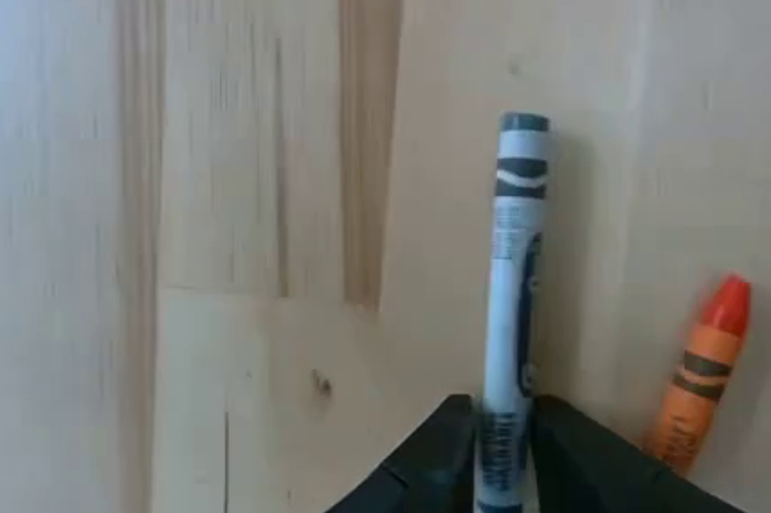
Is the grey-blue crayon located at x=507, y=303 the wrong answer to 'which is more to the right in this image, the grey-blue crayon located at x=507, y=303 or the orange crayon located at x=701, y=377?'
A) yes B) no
A
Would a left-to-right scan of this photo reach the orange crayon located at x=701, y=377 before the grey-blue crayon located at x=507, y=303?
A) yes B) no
B
